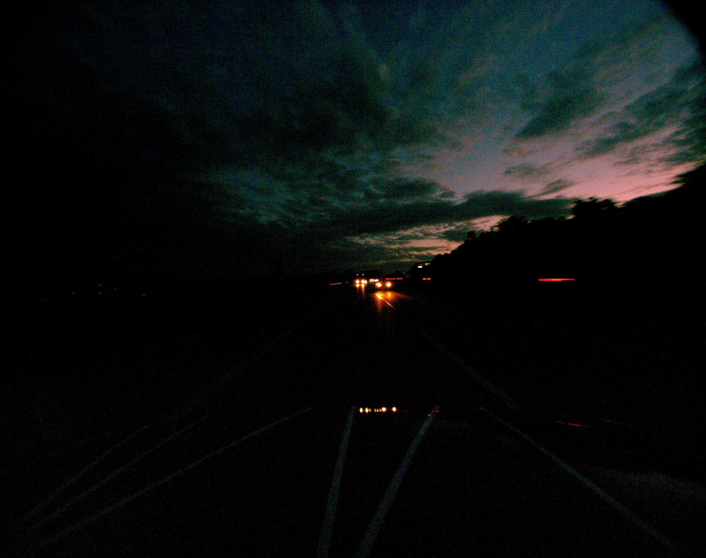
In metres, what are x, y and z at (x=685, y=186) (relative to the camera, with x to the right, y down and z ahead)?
(35.00, -10.07, 26.23)

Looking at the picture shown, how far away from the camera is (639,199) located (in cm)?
4018

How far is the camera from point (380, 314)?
11529mm

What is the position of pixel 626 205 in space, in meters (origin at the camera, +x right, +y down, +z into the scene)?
(45.75, -12.88, 41.74)

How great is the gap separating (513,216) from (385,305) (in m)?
62.8

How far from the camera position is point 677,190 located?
90.4 feet

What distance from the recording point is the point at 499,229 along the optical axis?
61338 mm

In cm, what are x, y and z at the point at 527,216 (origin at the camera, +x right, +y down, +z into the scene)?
(4134, -1560, 5933)

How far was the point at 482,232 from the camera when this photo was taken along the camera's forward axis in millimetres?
77623

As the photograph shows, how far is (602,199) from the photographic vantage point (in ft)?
127

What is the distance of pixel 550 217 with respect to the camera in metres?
53.3

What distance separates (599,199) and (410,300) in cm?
4506

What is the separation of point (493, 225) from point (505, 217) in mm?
3291

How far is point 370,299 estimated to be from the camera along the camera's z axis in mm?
19686

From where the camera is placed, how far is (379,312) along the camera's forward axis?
11903mm
